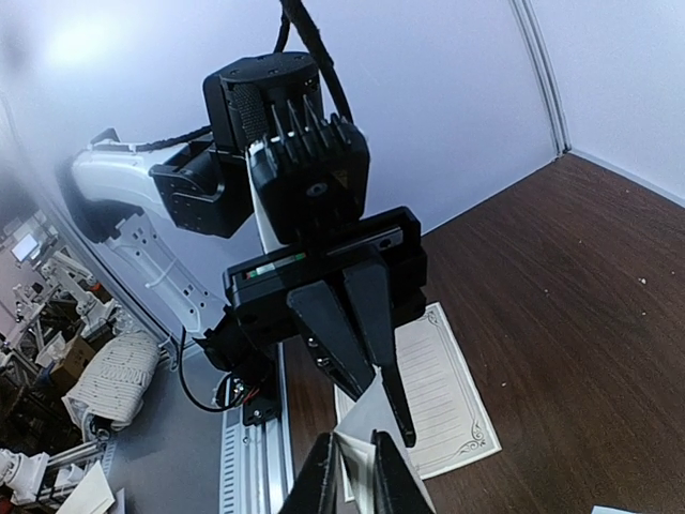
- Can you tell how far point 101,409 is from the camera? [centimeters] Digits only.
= 60.4
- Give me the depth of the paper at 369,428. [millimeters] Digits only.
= 90
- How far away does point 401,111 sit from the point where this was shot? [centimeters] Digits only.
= 63.2
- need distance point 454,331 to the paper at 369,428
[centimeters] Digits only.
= 42.0
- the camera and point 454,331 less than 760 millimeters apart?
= Yes
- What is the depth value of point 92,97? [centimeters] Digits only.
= 49.6
